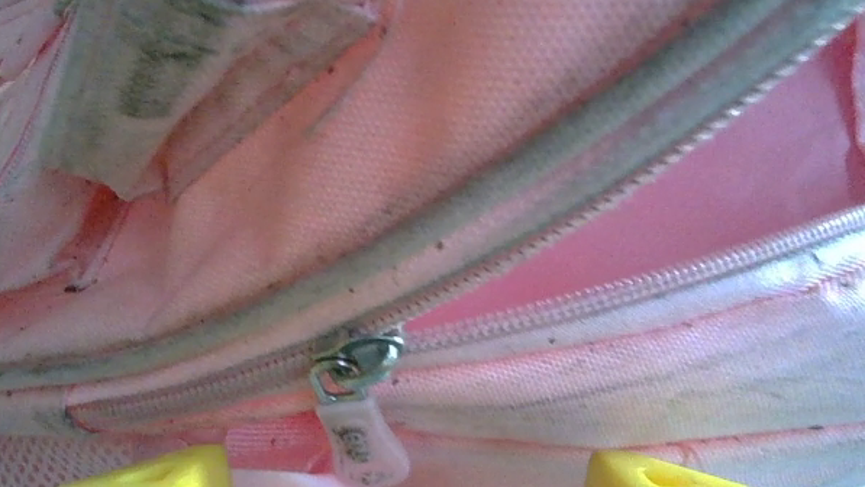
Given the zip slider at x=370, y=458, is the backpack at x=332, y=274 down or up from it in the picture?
up
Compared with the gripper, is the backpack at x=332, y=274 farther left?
yes
